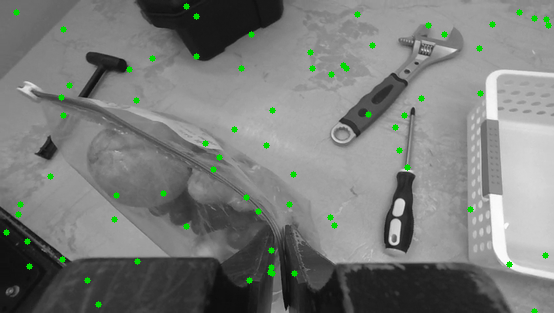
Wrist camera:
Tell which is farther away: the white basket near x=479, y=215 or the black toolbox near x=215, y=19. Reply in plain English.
The black toolbox is further away.
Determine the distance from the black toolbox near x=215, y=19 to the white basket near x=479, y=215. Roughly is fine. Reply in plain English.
About 0.43 meters apart.
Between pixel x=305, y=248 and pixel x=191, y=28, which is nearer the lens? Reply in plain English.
Should be pixel x=305, y=248.
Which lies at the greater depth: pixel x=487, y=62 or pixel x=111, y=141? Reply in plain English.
Pixel x=487, y=62, it's more distant.
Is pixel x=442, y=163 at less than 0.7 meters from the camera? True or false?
True
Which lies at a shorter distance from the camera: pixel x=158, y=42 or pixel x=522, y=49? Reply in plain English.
Pixel x=522, y=49, by the look of it.
